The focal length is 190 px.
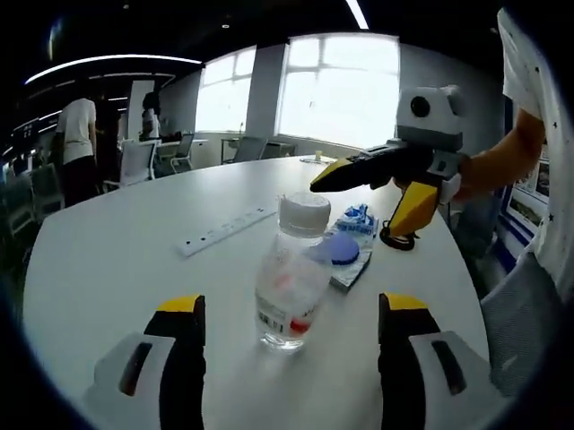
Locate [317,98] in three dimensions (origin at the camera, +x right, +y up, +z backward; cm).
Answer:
(37.0, 166.5, -234.0)

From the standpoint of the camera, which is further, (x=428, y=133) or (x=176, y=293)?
(x=176, y=293)

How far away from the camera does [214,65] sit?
9.881 feet

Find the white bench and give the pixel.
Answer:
[117, 261]

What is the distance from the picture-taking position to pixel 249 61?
2.622m

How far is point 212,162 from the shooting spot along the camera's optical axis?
11.120 feet

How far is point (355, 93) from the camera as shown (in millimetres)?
2059

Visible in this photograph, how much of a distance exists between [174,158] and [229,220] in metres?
2.600

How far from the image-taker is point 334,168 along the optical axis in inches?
6.88

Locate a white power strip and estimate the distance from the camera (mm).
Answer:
[223, 232], 393 mm

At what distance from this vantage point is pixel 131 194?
1.677ft

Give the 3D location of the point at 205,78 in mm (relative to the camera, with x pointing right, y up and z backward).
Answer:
(-2010, 3157, -3225)

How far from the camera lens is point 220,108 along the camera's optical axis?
325.2 centimetres

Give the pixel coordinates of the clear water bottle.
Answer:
[291, 279]

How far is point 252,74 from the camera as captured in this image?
2.614m

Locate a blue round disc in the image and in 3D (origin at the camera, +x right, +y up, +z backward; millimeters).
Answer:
[343, 249], at (105, -73, -371)

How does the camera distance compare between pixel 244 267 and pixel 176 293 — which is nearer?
pixel 176 293

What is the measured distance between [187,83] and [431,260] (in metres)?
5.581

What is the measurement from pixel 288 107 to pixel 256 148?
1658mm

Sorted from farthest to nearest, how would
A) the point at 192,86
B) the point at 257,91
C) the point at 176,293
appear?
the point at 192,86, the point at 257,91, the point at 176,293

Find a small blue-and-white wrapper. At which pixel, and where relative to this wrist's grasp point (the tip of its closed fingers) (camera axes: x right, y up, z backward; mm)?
[358,218], offset (171, 40, -339)

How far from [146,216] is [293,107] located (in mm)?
2746
